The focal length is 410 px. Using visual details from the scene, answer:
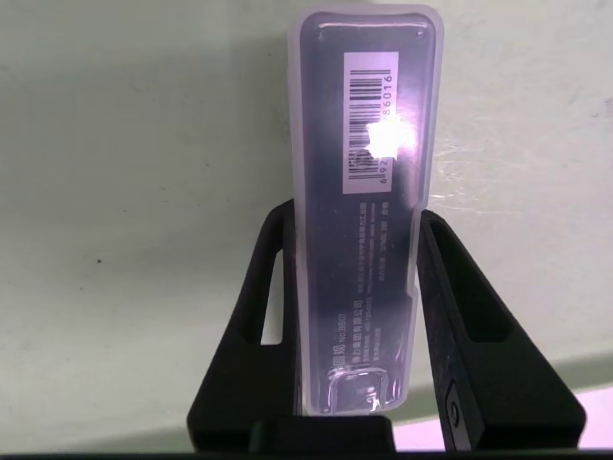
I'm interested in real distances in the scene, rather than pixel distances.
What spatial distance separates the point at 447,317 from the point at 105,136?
0.372 feet

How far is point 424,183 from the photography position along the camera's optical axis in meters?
0.136

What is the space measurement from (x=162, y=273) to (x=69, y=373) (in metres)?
0.058

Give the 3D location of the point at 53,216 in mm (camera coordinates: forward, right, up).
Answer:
(138, -83, 4)

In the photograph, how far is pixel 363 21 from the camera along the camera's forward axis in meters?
0.114

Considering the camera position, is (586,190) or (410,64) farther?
(586,190)

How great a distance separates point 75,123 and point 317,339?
10.8 cm

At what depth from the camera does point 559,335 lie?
0.168 m

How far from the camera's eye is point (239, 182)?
0.137m

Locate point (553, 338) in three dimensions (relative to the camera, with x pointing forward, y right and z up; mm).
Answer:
(168, 105, -46)

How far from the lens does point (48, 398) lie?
0.164m

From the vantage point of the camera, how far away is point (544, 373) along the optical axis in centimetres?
8.4

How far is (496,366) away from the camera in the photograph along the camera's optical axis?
86mm

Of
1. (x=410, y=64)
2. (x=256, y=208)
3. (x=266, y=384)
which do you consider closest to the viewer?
(x=266, y=384)

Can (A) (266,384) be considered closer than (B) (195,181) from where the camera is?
Yes

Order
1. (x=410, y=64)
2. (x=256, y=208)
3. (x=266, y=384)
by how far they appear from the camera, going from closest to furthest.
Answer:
(x=266, y=384), (x=410, y=64), (x=256, y=208)

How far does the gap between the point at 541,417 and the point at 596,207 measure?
10.7 centimetres

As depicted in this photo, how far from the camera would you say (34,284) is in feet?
0.480

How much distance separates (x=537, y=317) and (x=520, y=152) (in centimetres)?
7.1

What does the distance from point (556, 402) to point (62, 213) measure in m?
0.147

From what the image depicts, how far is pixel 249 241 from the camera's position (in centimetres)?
14.5

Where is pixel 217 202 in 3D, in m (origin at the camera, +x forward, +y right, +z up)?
(0.139, -0.030, 0.009)
